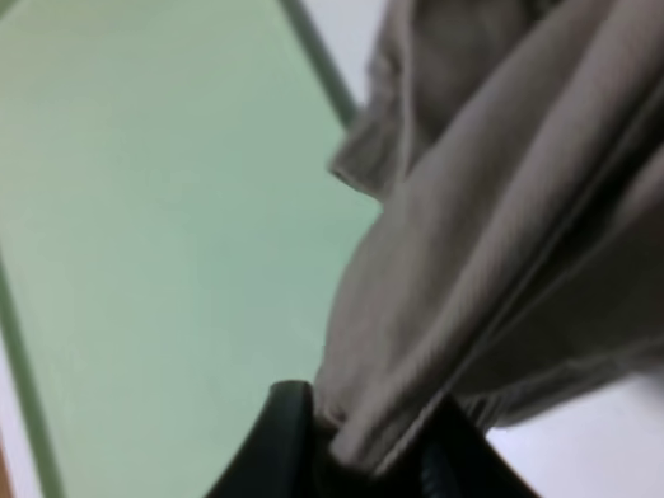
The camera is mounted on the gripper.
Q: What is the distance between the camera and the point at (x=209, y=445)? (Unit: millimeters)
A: Along the camera's viewing axis, the point at (x=209, y=445) is 399 mm out.
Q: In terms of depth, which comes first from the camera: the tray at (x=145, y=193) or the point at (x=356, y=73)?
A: Of the point at (x=356, y=73) and the tray at (x=145, y=193), the one nearer the lens is the point at (x=356, y=73).
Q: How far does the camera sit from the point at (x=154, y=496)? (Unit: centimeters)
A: The distance between the lens and the point at (x=154, y=496) is 41.4 cm.
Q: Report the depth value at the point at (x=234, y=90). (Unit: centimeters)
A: From the viewpoint of this photo, the point at (x=234, y=90) is 42.1 cm away.
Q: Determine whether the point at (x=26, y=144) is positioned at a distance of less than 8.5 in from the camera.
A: Nope
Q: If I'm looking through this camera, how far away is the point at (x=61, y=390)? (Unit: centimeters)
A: The point at (x=61, y=390) has a depth from the camera of 46.3 cm.
